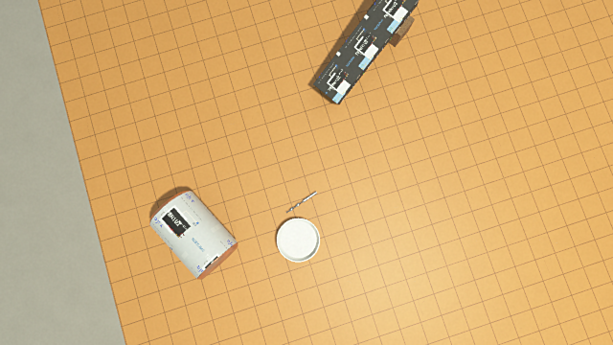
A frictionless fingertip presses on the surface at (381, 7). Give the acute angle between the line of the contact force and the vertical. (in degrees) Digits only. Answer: 16
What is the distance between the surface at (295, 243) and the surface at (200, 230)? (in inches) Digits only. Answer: 5.7
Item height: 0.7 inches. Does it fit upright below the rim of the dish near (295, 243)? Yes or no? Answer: no
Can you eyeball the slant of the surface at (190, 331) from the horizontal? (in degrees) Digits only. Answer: 0
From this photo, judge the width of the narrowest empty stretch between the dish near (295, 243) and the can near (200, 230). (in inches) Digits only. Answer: 2.2
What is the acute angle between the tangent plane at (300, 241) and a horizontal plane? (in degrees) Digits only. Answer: 0
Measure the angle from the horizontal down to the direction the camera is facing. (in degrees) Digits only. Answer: 83
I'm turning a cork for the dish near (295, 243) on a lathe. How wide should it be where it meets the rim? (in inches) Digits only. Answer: 2.4
